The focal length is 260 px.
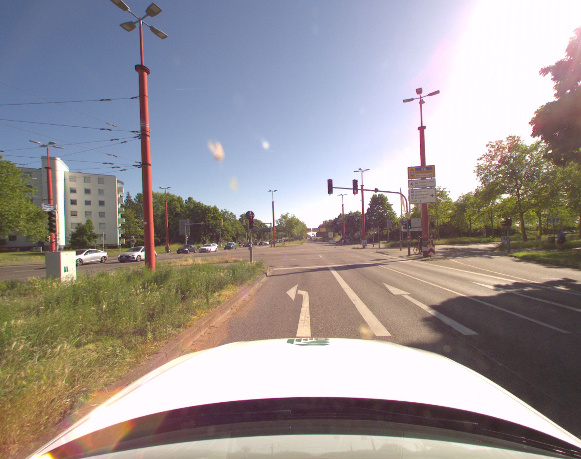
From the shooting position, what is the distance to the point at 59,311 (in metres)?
4.16

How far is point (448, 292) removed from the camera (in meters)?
6.92

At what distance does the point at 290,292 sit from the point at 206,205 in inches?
2924

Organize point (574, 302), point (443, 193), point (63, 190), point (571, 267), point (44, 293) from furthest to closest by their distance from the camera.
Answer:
point (63, 190) > point (443, 193) > point (571, 267) > point (44, 293) > point (574, 302)

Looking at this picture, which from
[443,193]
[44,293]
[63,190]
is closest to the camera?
[44,293]

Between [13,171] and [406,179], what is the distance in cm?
5820

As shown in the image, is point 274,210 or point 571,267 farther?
point 274,210

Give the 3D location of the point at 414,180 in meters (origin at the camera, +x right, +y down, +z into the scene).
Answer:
(9.68, -3.77, 19.86)

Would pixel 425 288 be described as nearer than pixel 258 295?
No

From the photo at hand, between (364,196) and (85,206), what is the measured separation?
66.1 meters

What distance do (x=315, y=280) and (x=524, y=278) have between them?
755cm

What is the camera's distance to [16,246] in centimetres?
6001

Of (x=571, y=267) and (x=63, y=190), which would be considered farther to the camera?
(x=63, y=190)

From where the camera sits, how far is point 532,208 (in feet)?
108

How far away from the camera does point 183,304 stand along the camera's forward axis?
5.60 metres

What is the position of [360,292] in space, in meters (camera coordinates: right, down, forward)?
(2.01, 1.77, 7.21)

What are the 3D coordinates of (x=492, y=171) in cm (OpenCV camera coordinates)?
(2822, -792, 3505)

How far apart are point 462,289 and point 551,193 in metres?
32.1

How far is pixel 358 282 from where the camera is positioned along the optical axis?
8946 mm

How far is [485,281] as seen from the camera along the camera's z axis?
8502mm

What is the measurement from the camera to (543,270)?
10541 millimetres

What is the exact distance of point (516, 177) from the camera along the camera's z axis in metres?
30.1

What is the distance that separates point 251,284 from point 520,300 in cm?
713
